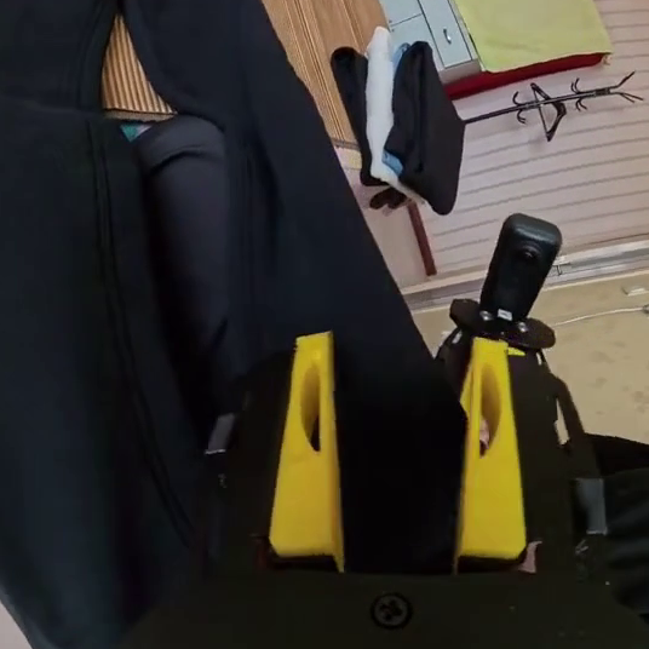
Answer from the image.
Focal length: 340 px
Q: If I'm looking through this camera, how far away is the surface at (552, 137)? No need to be exact. Say it as you would aloud.
A: one hundred eighty-one centimetres
Q: Please tell me the depth of the surface at (547, 151) as seen from the camera. No need to be exact. Say it as you would aloud.
A: one hundred eighty-nine centimetres
Q: How far from the camera would you say the surface at (563, 276) is? No need to be exact. Say it as you would aloud.
A: one hundred fifty-seven centimetres
Q: What's the camera's distance to the surface at (528, 164)? No need to be exact. Say it as you would aloud.
A: one hundred ninety-nine centimetres
Q: What's the camera's distance to the surface at (546, 155)? No need to be exact. Say it as you would aloud.
A: one hundred ninety centimetres
Q: How much distance separates the camera from the surface at (553, 210)? No need to be exact. Say it as you would aloud.
A: two hundred two centimetres
